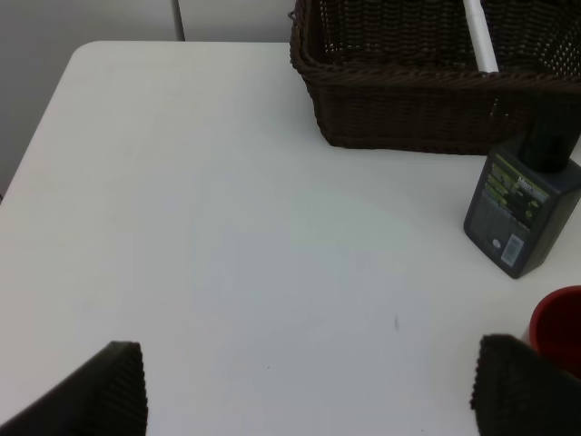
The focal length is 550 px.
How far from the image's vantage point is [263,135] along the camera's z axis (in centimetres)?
56.9

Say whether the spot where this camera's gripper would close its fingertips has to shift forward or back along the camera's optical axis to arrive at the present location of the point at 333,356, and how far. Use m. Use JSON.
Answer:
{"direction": "forward", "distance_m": 0.287}

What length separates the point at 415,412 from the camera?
15.26 inches

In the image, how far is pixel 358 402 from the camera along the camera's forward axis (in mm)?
390

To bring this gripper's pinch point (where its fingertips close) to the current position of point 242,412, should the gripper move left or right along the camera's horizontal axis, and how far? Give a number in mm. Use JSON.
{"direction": "left", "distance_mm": 40}

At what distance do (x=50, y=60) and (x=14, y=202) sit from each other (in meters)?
0.330

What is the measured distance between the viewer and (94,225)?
485 millimetres

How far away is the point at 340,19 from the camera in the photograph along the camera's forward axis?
0.633 meters

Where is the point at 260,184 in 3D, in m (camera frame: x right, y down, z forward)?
(-0.034, -0.035, 0.524)

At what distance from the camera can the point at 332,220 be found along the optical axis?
0.497 meters

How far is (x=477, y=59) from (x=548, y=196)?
0.191 metres

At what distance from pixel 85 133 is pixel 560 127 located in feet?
1.432

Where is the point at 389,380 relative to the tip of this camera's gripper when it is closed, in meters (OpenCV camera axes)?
(0.065, 0.085, 0.278)

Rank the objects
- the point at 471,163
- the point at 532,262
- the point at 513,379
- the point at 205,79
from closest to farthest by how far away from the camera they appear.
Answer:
the point at 513,379 < the point at 532,262 < the point at 471,163 < the point at 205,79

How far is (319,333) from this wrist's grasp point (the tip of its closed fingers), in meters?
0.305

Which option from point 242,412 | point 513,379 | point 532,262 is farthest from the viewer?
point 532,262

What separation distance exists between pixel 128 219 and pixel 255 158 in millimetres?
136

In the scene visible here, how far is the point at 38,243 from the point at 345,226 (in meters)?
0.263

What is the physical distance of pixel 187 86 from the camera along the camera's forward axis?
2.032 feet

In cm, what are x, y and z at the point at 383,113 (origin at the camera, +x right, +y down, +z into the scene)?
(8.1, -10.0, 51.0)

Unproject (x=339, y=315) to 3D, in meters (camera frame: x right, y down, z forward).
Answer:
(0.035, 0.074, 0.433)

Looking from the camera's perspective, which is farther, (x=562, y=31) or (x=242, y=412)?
(x=562, y=31)

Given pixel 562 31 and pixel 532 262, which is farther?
pixel 562 31

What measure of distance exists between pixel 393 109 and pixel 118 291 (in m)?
0.287

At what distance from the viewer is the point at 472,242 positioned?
19.06 inches

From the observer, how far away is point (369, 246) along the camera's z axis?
1.570 feet

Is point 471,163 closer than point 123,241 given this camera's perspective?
No
